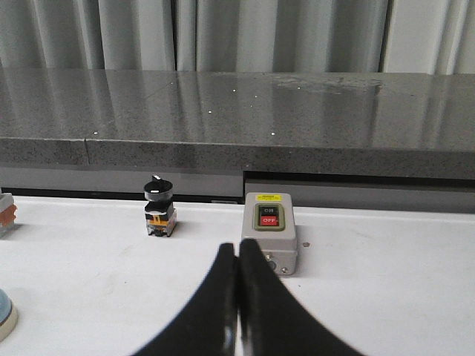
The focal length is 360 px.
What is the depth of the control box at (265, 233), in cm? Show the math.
True size ~ 5.6 cm
Endpoints: (242, 233), (295, 233)
Apparent size = 295 - 242 = 53 px
Distance from the camera = focal length * true size / apparent size = 360 * 5.6 / 53 = 38.0 cm
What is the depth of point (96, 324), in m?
0.337
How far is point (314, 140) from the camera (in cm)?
50.8
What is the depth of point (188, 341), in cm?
6.4
